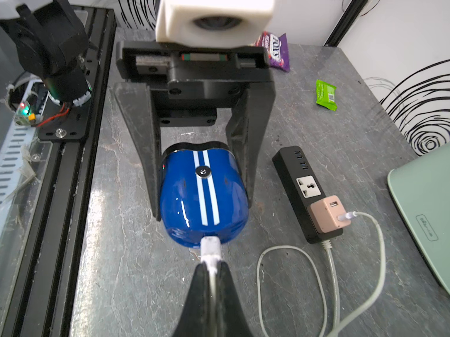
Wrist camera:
the pinkish adapter near [326, 214] measured width ... 45 mm
farther object (the electric shaver near [203, 195] | the black power strip near [300, 183]) ... the black power strip
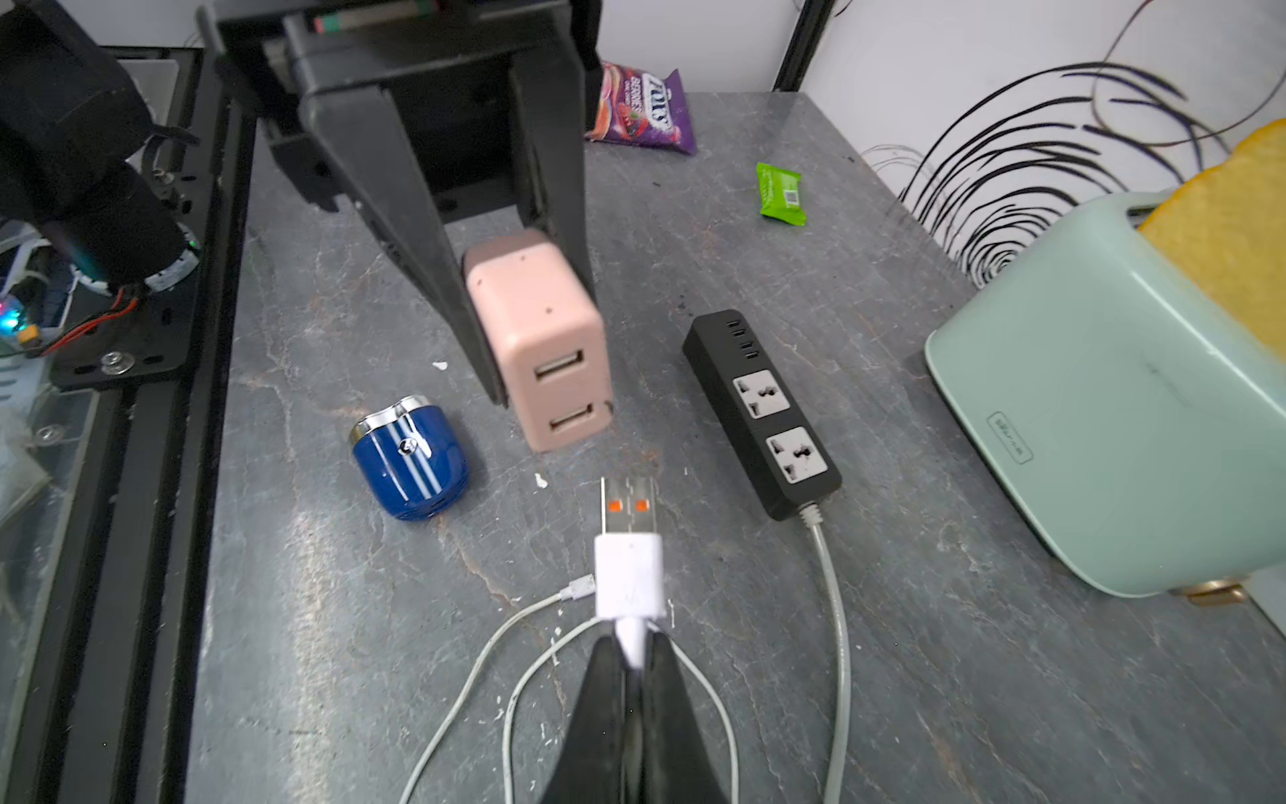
the pink adapter near [537, 326] measured width ... 26 mm
farther object (the white plug near [627, 557] | the table near [976, 695]) ... the table
